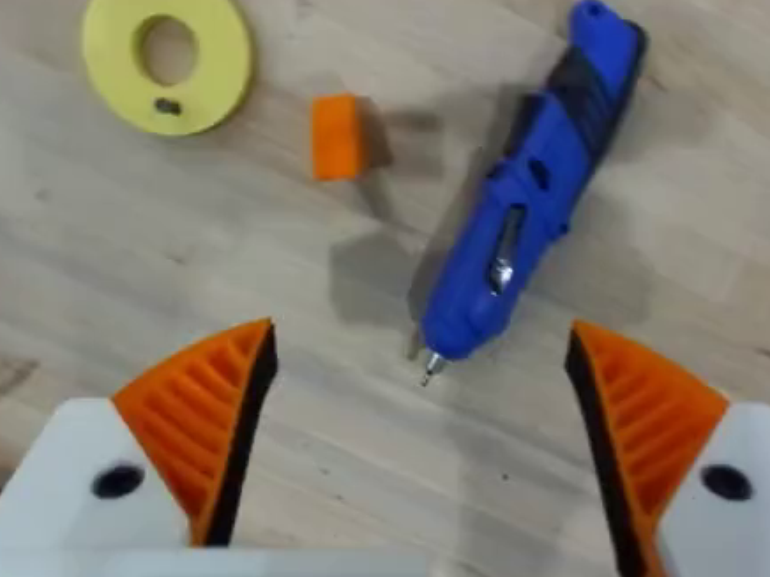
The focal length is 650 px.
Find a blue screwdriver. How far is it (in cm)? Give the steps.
Location: (527, 186)
Opposite edges: (484, 176), (569, 222)
Size in pixels = √((569 − 484)² + (222 − 176)²) = 97 px
Real size ≈ 5.3 cm
Distance from the camera = focal length × real size ÷ size in pixels = 650 × 5.3 ÷ 97 = 35.5 cm
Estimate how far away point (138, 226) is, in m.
0.386
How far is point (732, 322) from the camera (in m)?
0.400
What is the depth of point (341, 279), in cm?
39.4
